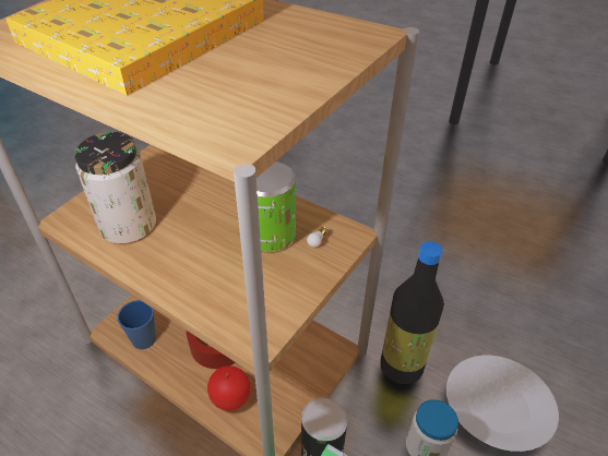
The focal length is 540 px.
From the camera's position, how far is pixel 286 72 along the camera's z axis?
1.711ft

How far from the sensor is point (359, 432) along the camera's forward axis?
890 mm

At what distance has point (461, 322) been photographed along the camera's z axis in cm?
105.5

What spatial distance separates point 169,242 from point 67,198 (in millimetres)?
687

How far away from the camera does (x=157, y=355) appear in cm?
96.5

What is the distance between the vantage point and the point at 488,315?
1068mm

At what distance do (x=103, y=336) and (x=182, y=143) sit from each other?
682 mm

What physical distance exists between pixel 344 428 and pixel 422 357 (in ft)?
0.679

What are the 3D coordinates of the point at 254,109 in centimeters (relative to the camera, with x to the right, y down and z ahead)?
(-4.4, -10.5, 47.4)

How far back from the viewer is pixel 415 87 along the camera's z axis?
168.3 cm

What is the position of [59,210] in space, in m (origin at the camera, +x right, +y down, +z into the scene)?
(-0.388, -0.029, 0.814)

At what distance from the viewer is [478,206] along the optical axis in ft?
4.243

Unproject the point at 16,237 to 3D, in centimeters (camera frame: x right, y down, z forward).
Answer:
(-68.1, 2.1, 120.6)

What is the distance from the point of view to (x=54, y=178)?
4.484ft

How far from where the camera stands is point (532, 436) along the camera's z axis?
2.893ft
